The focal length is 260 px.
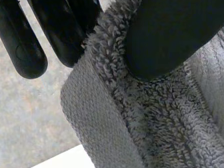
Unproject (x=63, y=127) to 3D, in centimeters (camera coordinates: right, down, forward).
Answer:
(-12.3, 10.7, 66.1)

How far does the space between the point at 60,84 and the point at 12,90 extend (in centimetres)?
11.4

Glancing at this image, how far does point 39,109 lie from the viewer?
0.635 m

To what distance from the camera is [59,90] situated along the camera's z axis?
64.1 centimetres

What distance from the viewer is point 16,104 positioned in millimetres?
617

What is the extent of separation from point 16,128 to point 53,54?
7.82 inches

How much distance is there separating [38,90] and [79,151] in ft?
0.589

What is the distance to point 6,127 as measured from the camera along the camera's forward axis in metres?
0.620

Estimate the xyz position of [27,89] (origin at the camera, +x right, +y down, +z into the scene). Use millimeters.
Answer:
(-200, 13, 618)

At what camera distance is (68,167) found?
0.594m

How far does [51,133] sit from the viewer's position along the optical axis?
25.78 inches

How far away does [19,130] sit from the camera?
0.630 metres

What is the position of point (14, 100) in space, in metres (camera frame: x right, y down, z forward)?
(-0.229, 0.038, 0.614)

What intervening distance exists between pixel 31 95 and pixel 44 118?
0.065 m

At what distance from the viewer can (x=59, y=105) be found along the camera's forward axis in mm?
648

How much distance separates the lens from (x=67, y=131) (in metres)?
0.667
